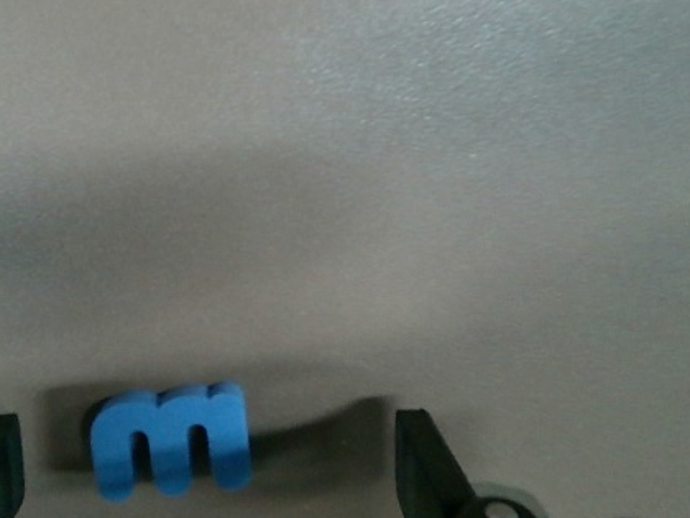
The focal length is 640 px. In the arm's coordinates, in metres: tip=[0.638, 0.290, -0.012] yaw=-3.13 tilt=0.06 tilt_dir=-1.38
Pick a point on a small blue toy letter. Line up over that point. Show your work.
Small blue toy letter: pixel (166, 416)
Spot straight below the gripper: (209, 420)
Offset right in the picture: about -0.009 m
Offset up in the picture: about 0.007 m
Picture right, in the arm's axes = (cos(yaw), sin(yaw)) = (cos(-3.13), sin(-3.13)) = (-1.000, -0.012)
Picture up, in the arm's axes = (-sin(yaw), cos(yaw)) = (0.012, -1.000)
Move = offset right * picture right + offset up * picture up = -0.009 * (-1.000, -0.012) + 0.007 * (0.012, -1.000) = (0.009, -0.007) m
Goal = tip + move = (0.638, 0.290) + (0.009, -0.007) = (0.647, 0.283) m
Length of the move = sqrt(0.009^2 + (-0.007)^2) = 0.011 m
Lined up before the move (within 0.02 m)? 0.011 < 0.02, so yes
